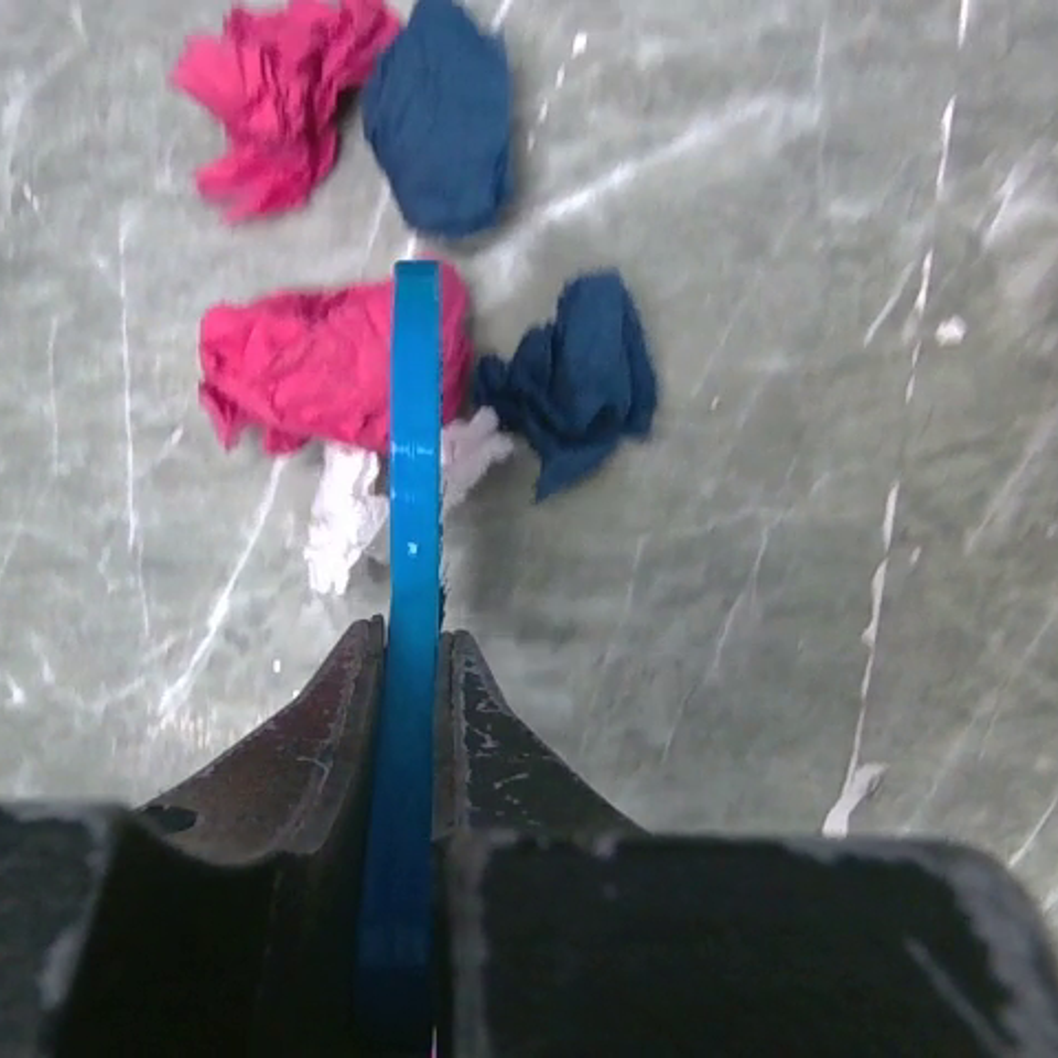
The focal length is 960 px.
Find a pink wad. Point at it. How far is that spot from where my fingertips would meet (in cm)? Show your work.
Where the fingertips would meet: at (419, 647), depth ≈ 14.9 cm
Pink wad: at (270, 76), depth ≈ 24.2 cm
Ahead = object depth - fingertip depth = 24.2 - 14.9 = 9.3 cm
Right of the fingertips ≈ -4.2 cm
Down from the fingertips ≈ -13.5 cm
Distance = sqrt(ahead^2 + right^2 + down^2) = sqrt(9.3^2 + (-4.2)^2 + (-13.5)^2) = 16.9 cm
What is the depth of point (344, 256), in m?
0.269
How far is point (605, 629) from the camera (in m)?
0.269
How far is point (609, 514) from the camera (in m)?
0.267
